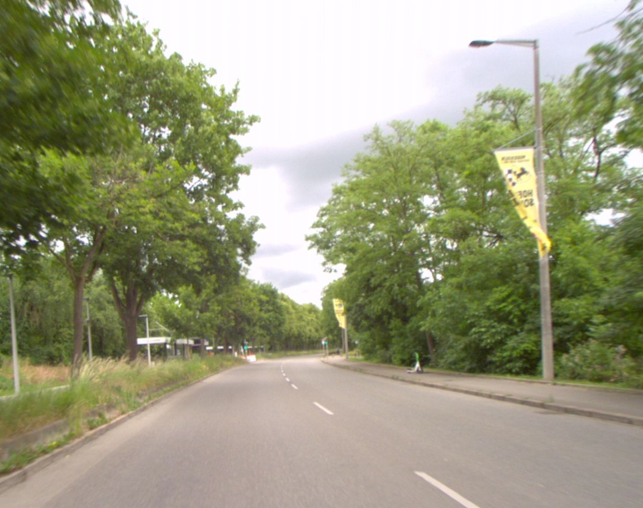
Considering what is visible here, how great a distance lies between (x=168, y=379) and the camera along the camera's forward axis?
834 inches

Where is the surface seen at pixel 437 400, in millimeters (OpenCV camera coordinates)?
(3405, 4455, 15692)

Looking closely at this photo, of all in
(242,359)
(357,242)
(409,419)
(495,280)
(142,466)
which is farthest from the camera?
(242,359)

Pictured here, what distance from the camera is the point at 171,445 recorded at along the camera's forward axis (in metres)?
8.69

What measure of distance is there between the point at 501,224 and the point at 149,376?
19.2 meters

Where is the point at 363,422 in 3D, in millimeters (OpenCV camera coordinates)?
(896, 3742, 11273)

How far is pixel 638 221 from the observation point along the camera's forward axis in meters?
12.7

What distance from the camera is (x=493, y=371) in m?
22.5

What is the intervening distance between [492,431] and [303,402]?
682 centimetres

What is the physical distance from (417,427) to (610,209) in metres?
16.3

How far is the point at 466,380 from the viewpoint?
2112 centimetres

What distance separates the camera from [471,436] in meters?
9.35

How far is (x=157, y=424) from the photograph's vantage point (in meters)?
11.5

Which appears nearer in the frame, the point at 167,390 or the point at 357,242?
the point at 167,390

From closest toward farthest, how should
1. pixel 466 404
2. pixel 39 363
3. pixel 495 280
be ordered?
pixel 466 404 → pixel 495 280 → pixel 39 363

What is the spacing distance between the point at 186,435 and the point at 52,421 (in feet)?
8.89

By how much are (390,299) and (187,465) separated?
81.1ft

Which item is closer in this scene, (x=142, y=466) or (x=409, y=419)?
(x=142, y=466)

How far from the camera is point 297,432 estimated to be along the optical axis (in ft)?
32.4

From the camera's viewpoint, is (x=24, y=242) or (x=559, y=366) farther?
(x=559, y=366)

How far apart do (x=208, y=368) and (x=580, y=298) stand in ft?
78.3

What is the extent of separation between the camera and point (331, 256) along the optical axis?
40916 mm

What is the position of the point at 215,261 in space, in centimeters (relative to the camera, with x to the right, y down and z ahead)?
(-481, 28, 2238)
